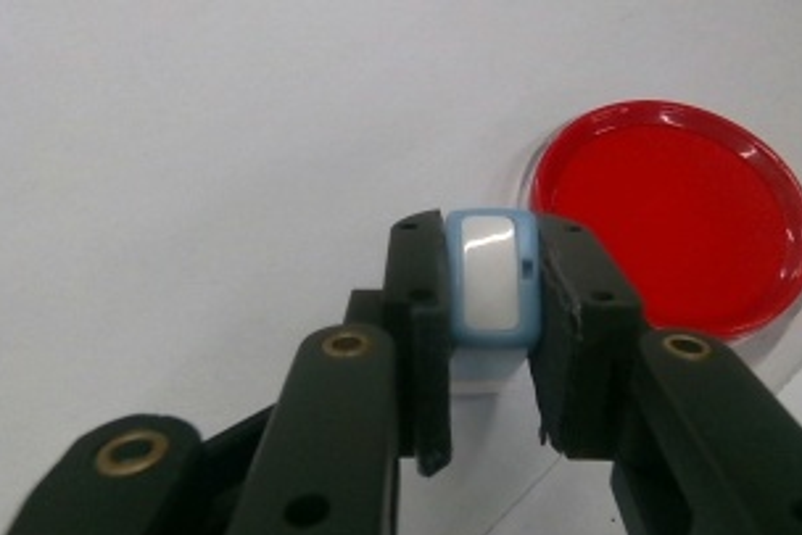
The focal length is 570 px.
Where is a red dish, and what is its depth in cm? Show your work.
Position in the image: (681, 217)
Edge pixels: (583, 113), (788, 308)
Span in pixels = √((788 − 583)² + (308 − 113)²) = 283 px
True span ≈ 7.4 cm
Depth = focal length × true span / span in pixels = 570 × 7.4 / 283 = 14.9 cm
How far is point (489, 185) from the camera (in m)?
0.170
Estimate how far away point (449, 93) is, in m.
0.184
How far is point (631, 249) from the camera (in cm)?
14.7
